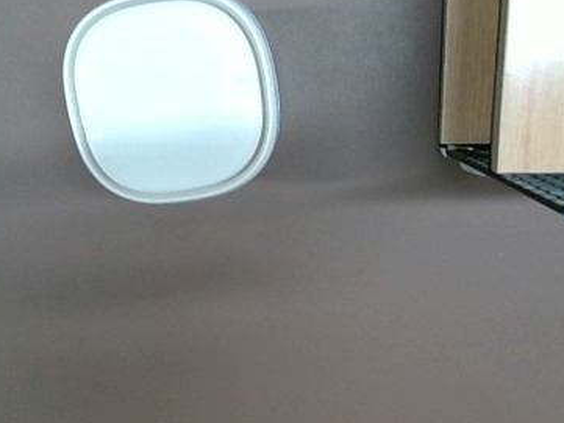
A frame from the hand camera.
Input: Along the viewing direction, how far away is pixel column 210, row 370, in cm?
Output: 56.4 cm
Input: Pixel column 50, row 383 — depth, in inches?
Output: 22.5 in
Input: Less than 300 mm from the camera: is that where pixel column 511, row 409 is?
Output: no
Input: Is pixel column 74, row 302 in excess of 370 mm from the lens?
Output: yes
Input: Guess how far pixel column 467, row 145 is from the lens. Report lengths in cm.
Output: 49.8 cm
